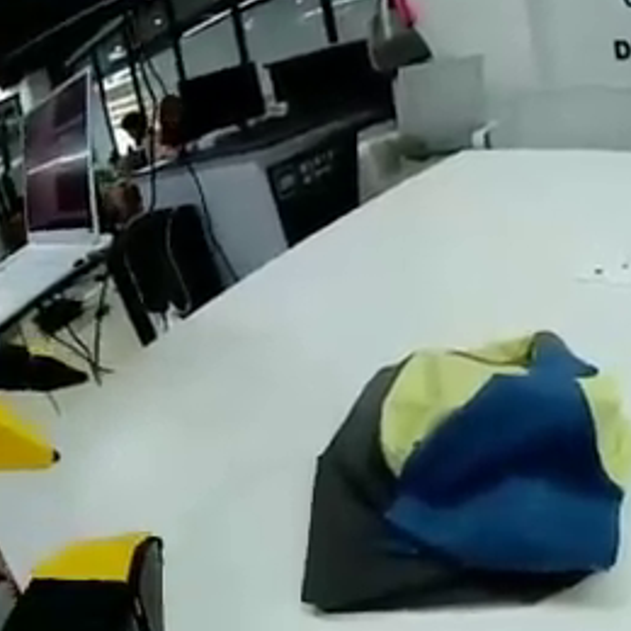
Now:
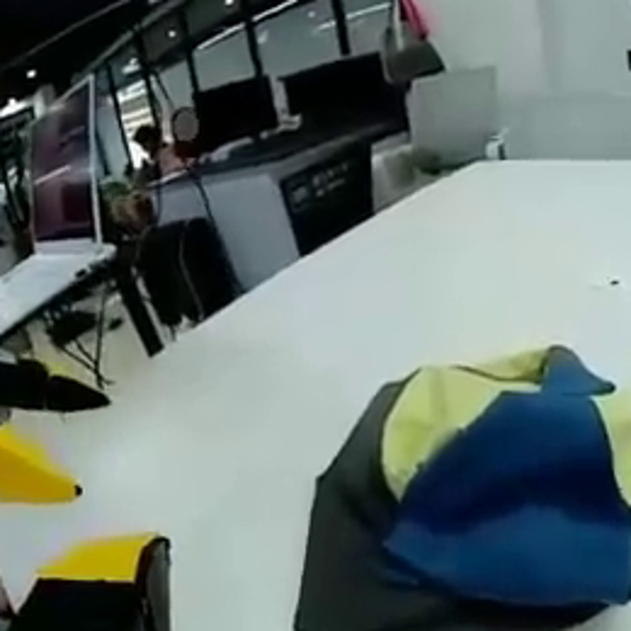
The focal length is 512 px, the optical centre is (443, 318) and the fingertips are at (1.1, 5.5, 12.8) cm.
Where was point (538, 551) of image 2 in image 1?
[529, 523]
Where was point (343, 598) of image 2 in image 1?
[347, 569]
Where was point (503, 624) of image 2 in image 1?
[496, 590]
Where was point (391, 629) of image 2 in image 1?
[394, 596]
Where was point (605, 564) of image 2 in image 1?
[590, 533]
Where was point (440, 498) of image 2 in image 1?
[437, 474]
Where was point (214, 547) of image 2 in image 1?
[214, 531]
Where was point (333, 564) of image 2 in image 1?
[336, 537]
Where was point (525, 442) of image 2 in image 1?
[516, 422]
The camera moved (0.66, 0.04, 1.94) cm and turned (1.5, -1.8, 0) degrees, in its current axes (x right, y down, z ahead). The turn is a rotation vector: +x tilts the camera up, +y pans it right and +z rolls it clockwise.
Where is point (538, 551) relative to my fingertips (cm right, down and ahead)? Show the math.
In image 1: (529, 523)
Lens distortion: too large to triangulate
Depth by eye ≈ 22.5 cm
Right of the camera ≈ 4.6 cm
Down from the camera ≈ 11.2 cm
From the fingertips = (right, down, depth) - fingertips = (4.6, 11.2, 22.5) - (1.1, 5.5, 12.8) = (3.5, 5.7, 9.7) cm
Between the fingers? no
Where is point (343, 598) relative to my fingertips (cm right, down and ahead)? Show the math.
In image 1: (347, 569)
Lens distortion: too large to triangulate
Depth by eye ≈ 24.2 cm
Right of the camera ≈ -5.4 cm
Down from the camera ≈ 15.0 cm
From the fingertips = (right, down, depth) - fingertips = (-5.4, 15.0, 24.2) - (1.1, 5.5, 12.8) = (-6.5, 9.5, 11.4) cm
Between the fingers? no
